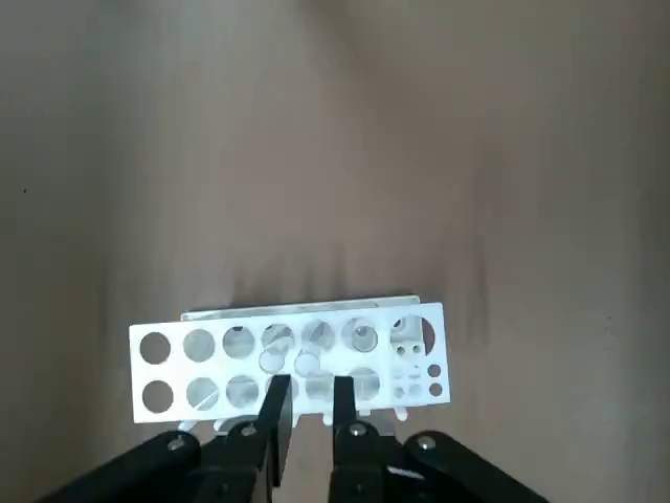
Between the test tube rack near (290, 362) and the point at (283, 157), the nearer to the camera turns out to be the test tube rack near (290, 362).
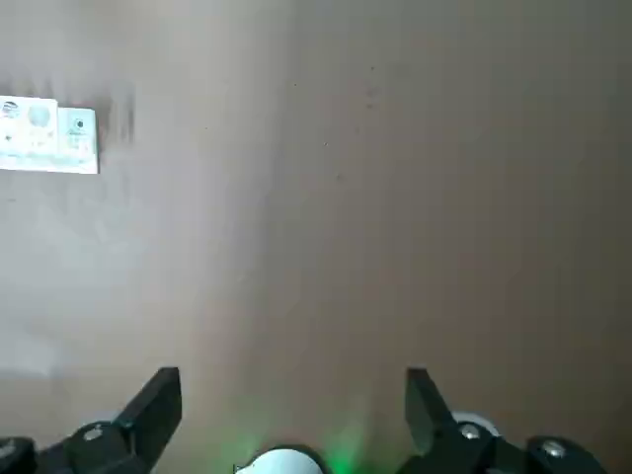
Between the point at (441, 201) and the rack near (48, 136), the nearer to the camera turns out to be the rack near (48, 136).
